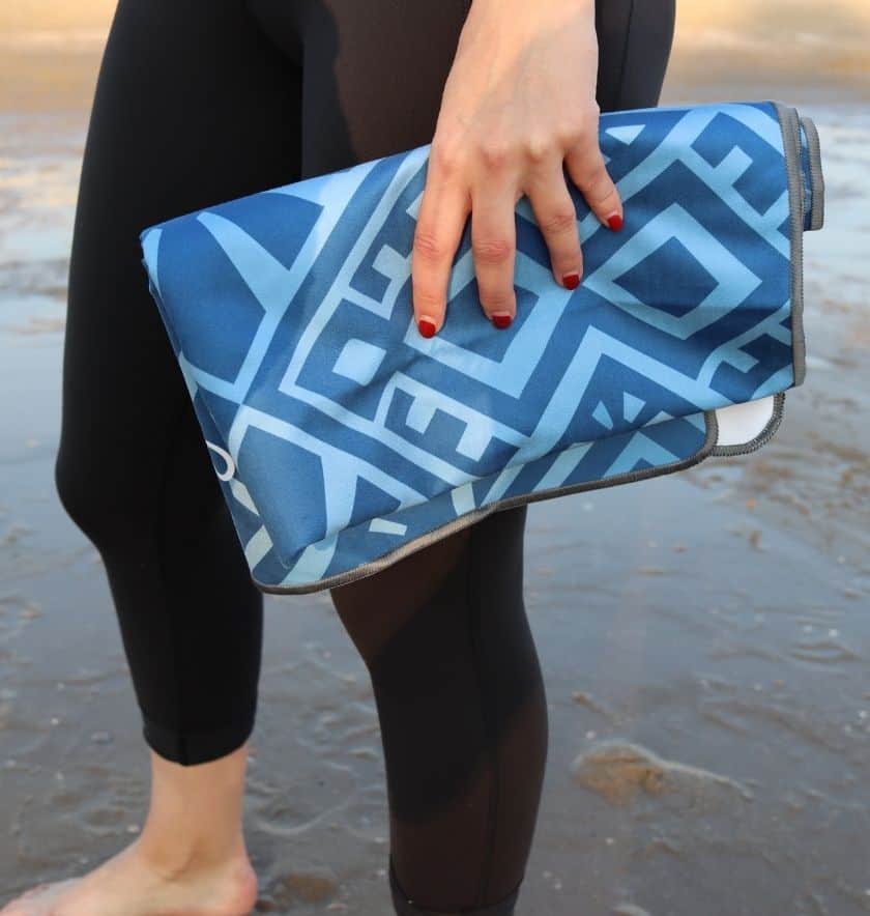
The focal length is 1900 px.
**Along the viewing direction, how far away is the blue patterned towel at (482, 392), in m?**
approx. 0.90 meters

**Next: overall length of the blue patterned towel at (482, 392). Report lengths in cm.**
approx. 30 centimeters

